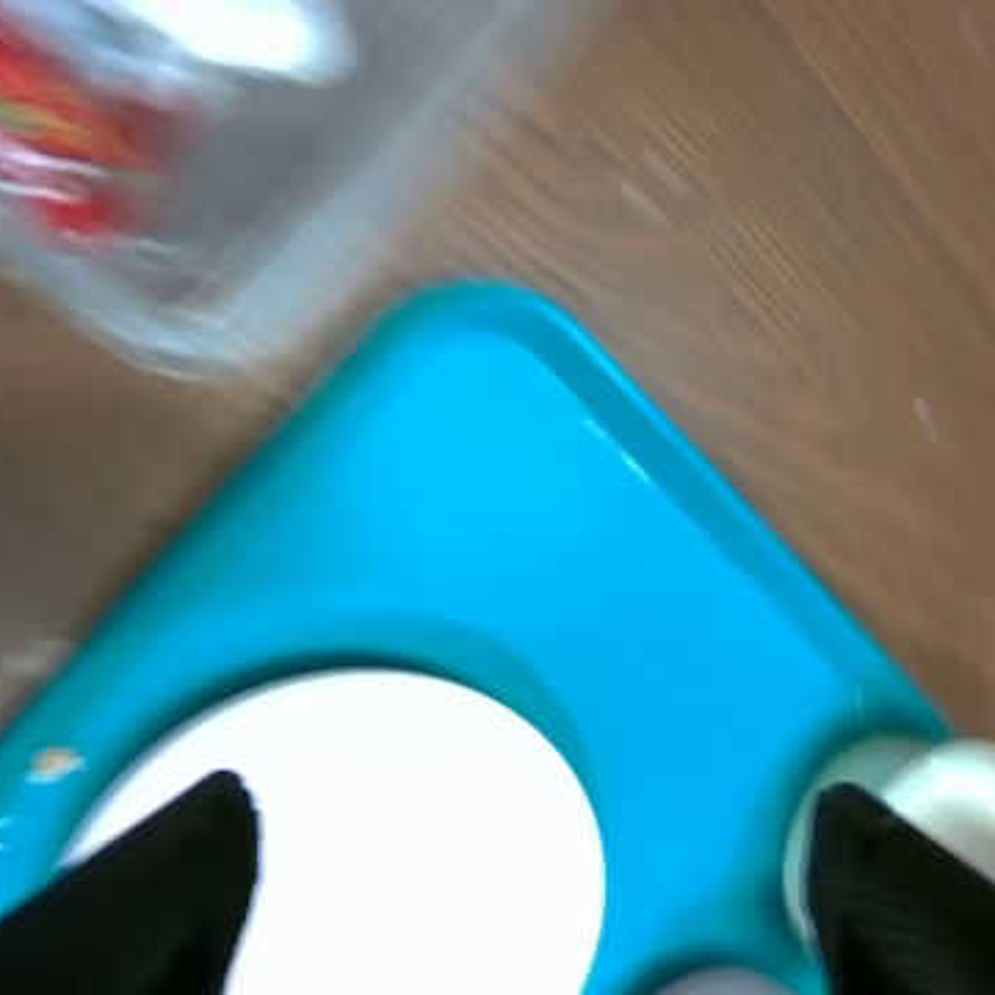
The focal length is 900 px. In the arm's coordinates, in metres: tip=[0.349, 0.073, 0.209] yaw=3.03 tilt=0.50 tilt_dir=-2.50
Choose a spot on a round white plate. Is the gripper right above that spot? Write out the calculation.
Round white plate: pixel (432, 885)
Spot straight below the gripper: (285, 525)
Error right in the picture ≈ 0.047 m
Error up in the picture ≈ -0.132 m
Picture right, in the arm's axes = (cos(yaw), sin(yaw)) = (cos(3.03), sin(3.03)) = (-0.994, 0.111)
Picture up, in the arm's axes = (-sin(yaw), cos(yaw)) = (-0.111, -0.994)
Move = error right · picture right + error up · picture up = 0.047 · (-0.994, 0.111) + (-0.132) · (-0.111, -0.994) = (-0.032, 0.136) m
New position = tip + move = (0.349, 0.073) + (-0.032, 0.136) = (0.317, 0.209) m
Distance to move = √((-0.032)² + 0.136²) = 0.140 m
Lined up (within 0.02 m)? 0.140 ≥ 0.02, so no
